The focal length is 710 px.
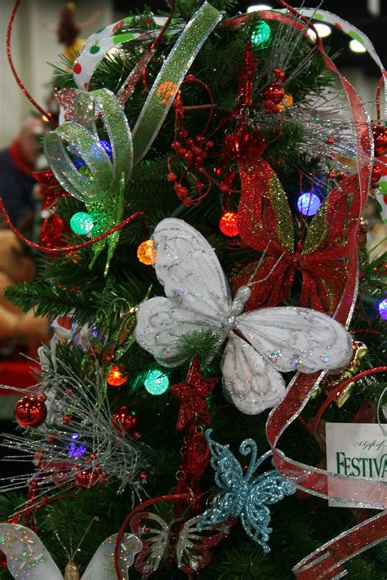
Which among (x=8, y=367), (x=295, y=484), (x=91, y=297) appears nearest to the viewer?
(x=295, y=484)

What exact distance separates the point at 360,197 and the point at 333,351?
0.52ft

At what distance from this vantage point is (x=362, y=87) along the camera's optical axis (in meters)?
2.70

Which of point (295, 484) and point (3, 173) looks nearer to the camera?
point (295, 484)

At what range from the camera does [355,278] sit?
630 mm

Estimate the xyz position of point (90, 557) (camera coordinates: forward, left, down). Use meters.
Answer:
(0.69, 0.10, 0.26)

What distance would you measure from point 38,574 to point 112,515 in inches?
3.4

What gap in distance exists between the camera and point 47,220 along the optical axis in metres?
0.81

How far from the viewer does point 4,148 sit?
7.22 feet

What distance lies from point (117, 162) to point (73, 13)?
5.64 feet

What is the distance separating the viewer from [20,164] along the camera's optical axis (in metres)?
2.06

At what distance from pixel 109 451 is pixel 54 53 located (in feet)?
6.30

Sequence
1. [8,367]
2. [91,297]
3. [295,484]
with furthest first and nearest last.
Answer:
[8,367], [91,297], [295,484]

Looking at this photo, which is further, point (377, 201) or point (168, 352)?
point (377, 201)

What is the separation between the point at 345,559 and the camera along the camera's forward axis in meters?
0.61

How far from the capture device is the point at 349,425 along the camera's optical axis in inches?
25.1

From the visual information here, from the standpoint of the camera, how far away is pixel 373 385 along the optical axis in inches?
26.8

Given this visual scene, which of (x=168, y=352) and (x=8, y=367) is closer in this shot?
(x=168, y=352)

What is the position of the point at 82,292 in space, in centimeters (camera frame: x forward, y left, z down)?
(73, 11, 0)

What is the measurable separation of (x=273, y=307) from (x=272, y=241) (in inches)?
3.0

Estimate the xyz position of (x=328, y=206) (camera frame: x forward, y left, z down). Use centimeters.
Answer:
(67, -13, -8)

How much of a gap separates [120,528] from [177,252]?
0.82ft

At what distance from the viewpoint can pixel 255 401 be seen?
23.3 inches
